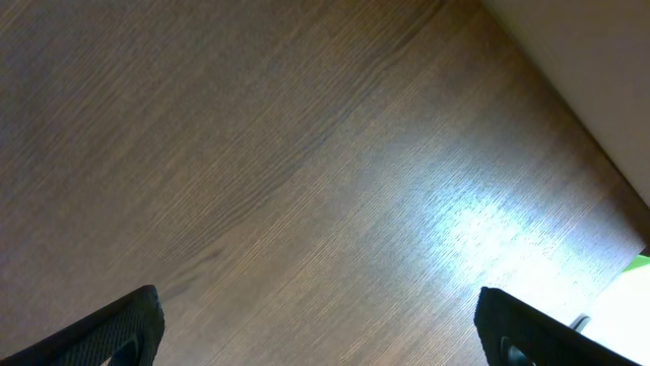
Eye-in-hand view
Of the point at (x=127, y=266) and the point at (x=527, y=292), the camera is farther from the point at (x=527, y=292).
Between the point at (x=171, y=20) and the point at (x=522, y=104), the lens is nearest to the point at (x=171, y=20).
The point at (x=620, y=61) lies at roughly 26.8 cm from the camera.
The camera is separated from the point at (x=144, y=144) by 31.6 cm.
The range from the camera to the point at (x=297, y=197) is 34.1 cm.
